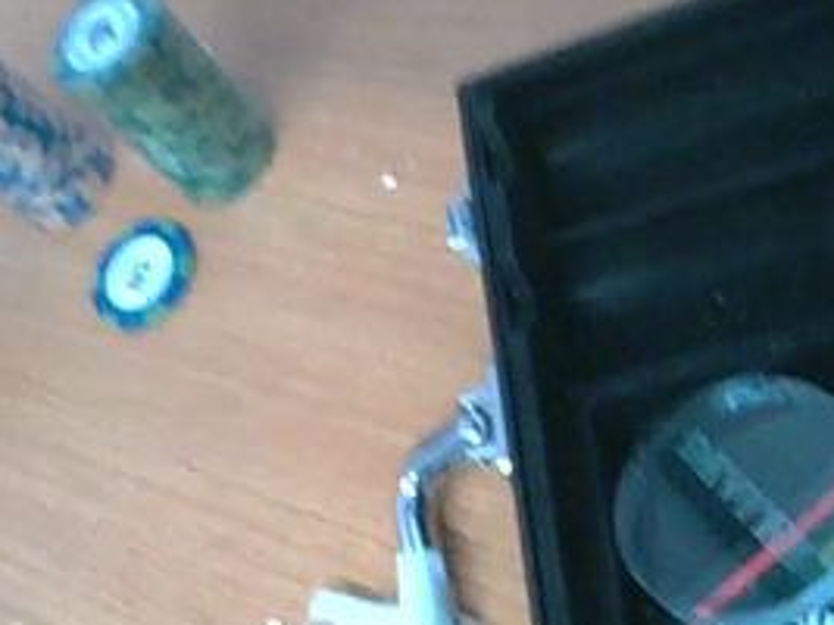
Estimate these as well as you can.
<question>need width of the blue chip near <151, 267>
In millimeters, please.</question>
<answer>40</answer>
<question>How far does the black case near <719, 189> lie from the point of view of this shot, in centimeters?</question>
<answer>31</answer>
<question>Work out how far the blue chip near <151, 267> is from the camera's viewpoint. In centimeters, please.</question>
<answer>41</answer>
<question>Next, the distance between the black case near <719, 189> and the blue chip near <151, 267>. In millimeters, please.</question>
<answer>194</answer>
